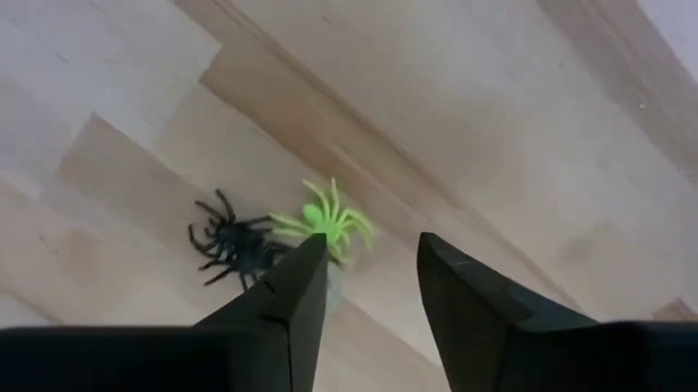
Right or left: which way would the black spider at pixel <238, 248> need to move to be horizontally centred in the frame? Right.
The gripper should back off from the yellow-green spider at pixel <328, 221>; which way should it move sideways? Right.
